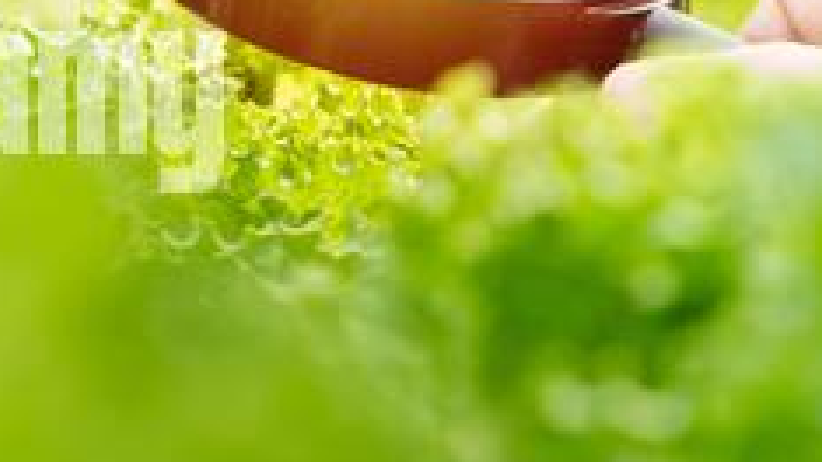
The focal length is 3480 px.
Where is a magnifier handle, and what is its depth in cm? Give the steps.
Pixel: (683, 33)
Endpoints: (645, 33), (739, 40)
Size in the image = sqrt((739 - 645)^2 + (40 - 33)^2) = 94 px
Physical size: about 1.4 cm
Depth = focal length * physical size / size in the image = 3480 * 1.4 / 94 = 51.8 cm
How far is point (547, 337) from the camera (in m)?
0.440
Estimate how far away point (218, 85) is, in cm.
53.3
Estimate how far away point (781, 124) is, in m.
0.434
